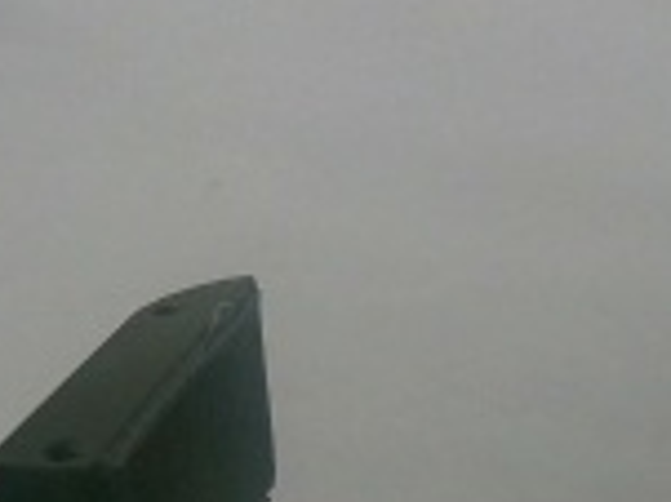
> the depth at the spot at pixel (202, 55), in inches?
I'd estimate 9.0 in.
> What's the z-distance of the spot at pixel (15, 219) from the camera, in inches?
Its depth is about 8.2 in.
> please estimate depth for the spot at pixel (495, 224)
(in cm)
Approximately 18.5 cm.
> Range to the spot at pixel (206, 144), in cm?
Estimated at 21.1 cm.
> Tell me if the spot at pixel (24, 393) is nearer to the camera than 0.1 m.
No.
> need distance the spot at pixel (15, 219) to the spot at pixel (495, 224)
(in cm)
About 9.5 cm apart.
